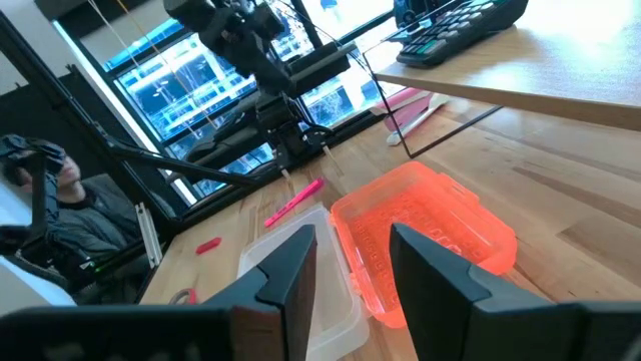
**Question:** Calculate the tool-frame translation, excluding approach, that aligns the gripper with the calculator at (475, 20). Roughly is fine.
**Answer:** Right 14 centimetres, then up 10 centimetres.

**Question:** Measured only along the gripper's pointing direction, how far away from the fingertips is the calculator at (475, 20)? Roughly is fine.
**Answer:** Roughly 27 centimetres.

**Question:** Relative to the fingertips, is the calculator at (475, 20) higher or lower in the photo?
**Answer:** Higher.

